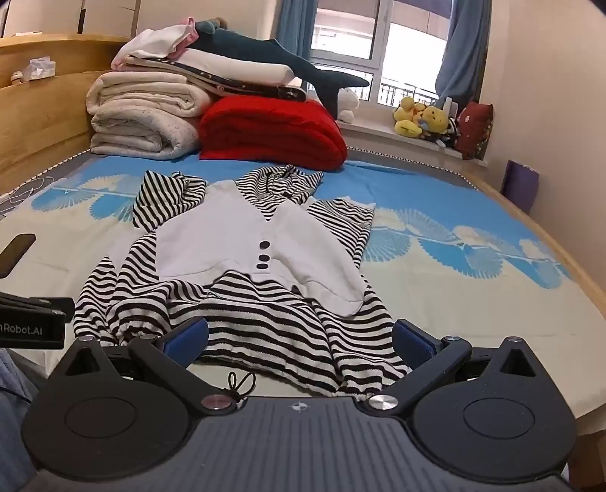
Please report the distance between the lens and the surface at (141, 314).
about 310 mm
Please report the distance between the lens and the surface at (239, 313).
about 353 mm
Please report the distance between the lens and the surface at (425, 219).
about 816 mm
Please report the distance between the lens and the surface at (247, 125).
about 982 mm
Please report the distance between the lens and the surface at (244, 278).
about 453 mm
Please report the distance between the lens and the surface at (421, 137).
about 1565 mm
